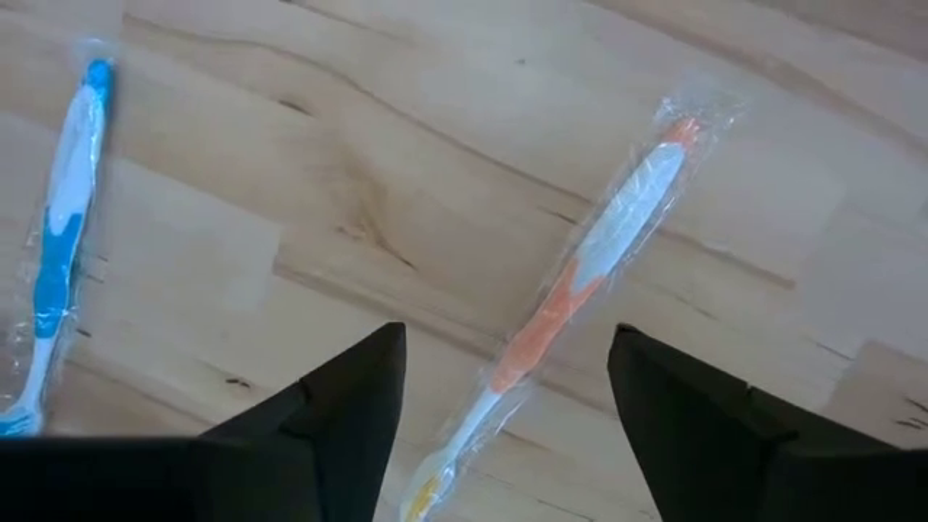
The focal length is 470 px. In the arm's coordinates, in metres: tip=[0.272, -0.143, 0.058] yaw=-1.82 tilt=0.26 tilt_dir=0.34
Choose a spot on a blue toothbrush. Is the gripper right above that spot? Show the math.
Blue toothbrush: pixel (58, 248)
Where the gripper would land: (518, 284)
Gap right in the image ≈ -0.194 m
Gap up in the image ≈ 0.011 m
Image right, in the arm's axes = (cos(yaw), sin(yaw)) = (cos(-1.82), sin(-1.82)) = (-0.247, -0.969)
Image up, in the arm's axes = (-sin(yaw), cos(yaw)) = (0.969, -0.247)
Move = gap right * image right + gap up * image up = -0.194 * (-0.247, -0.969) + 0.011 * (0.969, -0.247) = (0.059, 0.185) m
Goal = tip + move = (0.272, -0.143) + (0.059, 0.185) = (0.331, 0.042) m
Distance to move = sqrt(0.059^2 + 0.185^2) = 0.194 m
Lined up (within 0.02 m)? 0.194 >= 0.02, so no
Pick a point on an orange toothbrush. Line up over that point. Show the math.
Orange toothbrush: pixel (582, 290)
Where the gripper would land: (518, 284)
Gap right in the image ≈ 0.024 m
Gap up in the image ≈ -0.001 m
Image right, in the arm's axes = (cos(yaw), sin(yaw)) = (cos(-1.82), sin(-1.82)) = (-0.247, -0.969)
Image up, in the arm's axes = (-sin(yaw), cos(yaw)) = (0.969, -0.247)
Move = gap right * image right + gap up * image up = 0.024 * (-0.247, -0.969) + (-0.001) * (0.969, -0.247) = (-0.007, -0.023) m
Goal = tip + move = (0.272, -0.143) + (-0.007, -0.023) = (0.265, -0.166) m
Distance to move = sqrt((-0.007)^2 + (-0.023)^2) = 0.024 m
Lined up before the move (within 0.02 m)? 0.024 >= 0.02, so no
